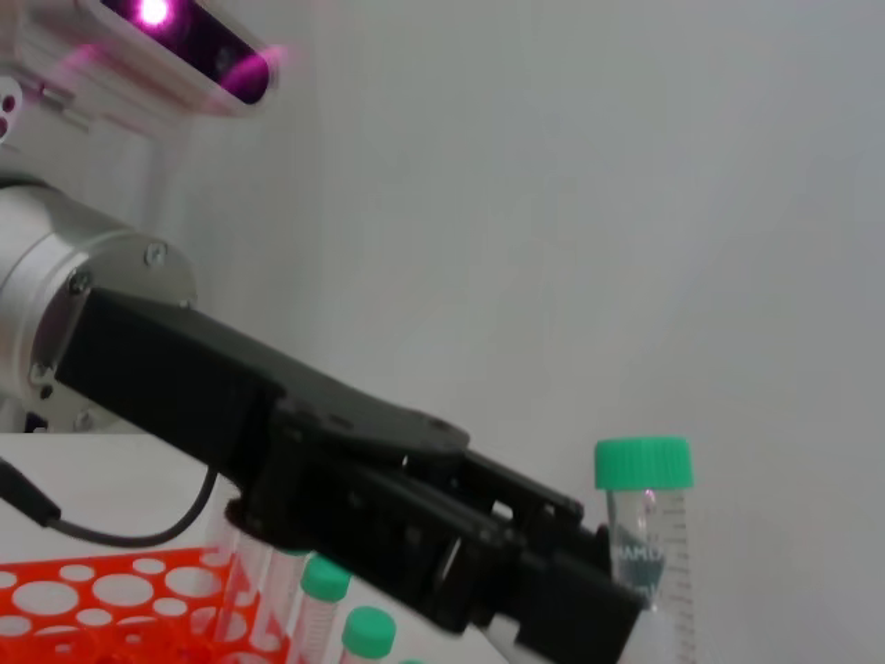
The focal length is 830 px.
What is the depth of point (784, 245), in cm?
42.2
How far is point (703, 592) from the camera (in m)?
0.455
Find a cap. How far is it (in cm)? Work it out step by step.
Position in the image: (369, 630)
Edges: (344, 627), (393, 638)
Size in the image = sqrt((393 - 344)^2 + (638 - 627)^2) = 50 px
Real size: about 2.1 cm
Depth = focal length * real size / size in the image = 830 * 2.1 / 50 = 34.9 cm
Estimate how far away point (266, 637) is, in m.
0.425
